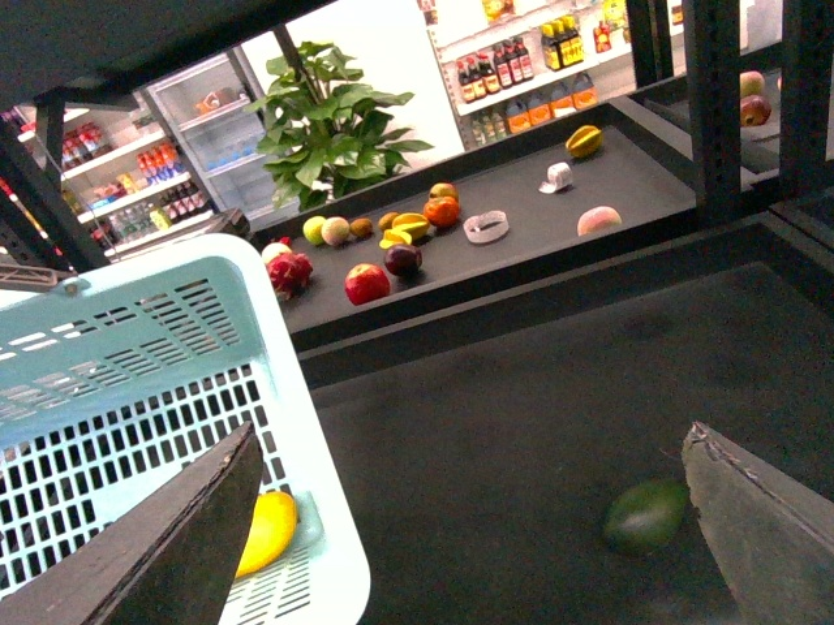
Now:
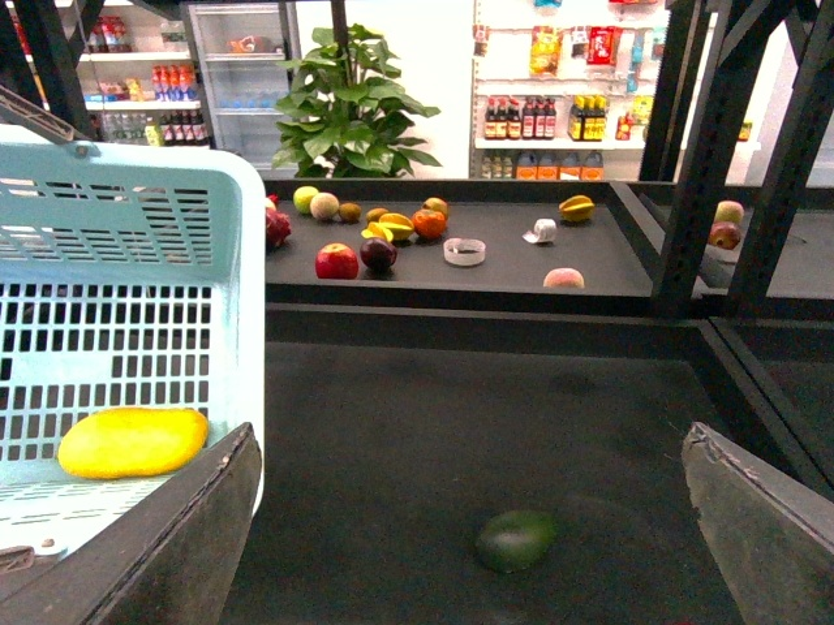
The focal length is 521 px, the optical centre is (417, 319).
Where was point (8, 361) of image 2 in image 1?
[88, 502]
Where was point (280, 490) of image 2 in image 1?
[384, 535]
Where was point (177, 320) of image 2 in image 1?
[229, 407]
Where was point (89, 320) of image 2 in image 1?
[147, 437]
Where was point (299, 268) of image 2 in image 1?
[332, 302]
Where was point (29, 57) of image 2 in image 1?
[13, 197]
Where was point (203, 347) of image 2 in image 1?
[263, 424]
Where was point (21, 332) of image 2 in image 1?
[90, 471]
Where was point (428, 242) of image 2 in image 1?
[447, 230]
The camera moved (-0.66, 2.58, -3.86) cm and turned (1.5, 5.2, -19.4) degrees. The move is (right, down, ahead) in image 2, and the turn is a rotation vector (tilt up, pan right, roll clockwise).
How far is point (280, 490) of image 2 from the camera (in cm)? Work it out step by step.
Same point in image 1: (384, 535)
Lens distortion: small
Without the rotation = (384, 535) rotated by (-1.5, -5.2, 19.4) degrees = (262, 523)
Disparity in y = 523 - 490 = 33 px
Pixels from centre = 523 - 319 = 204 px
Depth = (focal length * move down - pixels from centre * move ahead) / disparity = (521 * 2.58 - 204 * (-3.86)) / 33 = (1344.18 - (-787.44)) / 33 = 2131.62 / 33 = 64.6 cm
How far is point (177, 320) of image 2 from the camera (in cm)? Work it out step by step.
Same point in image 1: (229, 407)
Lens distortion: small
Without the rotation = (229, 407) rotated by (-1.5, -5.2, 19.4) degrees = (152, 346)
Disparity in y = 346 - 320 = 26 px
Pixels from centre = 346 - 319 = 27 px
Depth = (focal length * move down - pixels from centre * move ahead) / disparity = (521 * 2.58 - 27 * (-3.86)) / 26 = (1344.18 - (-104.22)) / 26 = 1448.4 / 26 = 55.7 cm
